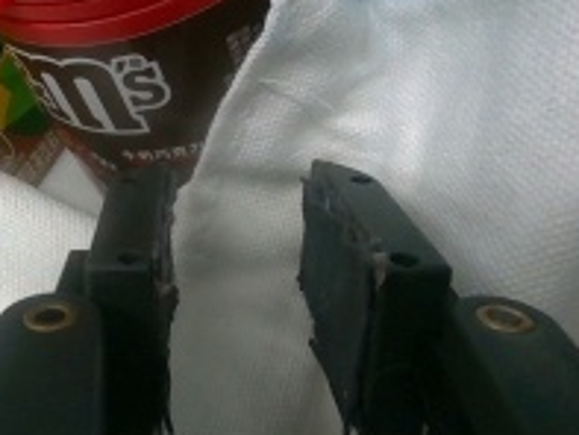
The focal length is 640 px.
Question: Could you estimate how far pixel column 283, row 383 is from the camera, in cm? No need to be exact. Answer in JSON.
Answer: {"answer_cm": 10}

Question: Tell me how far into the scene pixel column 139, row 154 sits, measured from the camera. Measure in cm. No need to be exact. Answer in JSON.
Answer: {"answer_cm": 11}

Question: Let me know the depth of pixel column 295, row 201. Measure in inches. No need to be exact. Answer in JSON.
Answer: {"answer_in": 4}

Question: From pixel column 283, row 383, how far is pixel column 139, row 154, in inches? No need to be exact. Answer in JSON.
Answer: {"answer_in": 2}

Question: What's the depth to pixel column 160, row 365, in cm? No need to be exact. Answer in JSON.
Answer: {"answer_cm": 7}

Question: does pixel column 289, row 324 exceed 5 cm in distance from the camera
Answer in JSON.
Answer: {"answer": true}

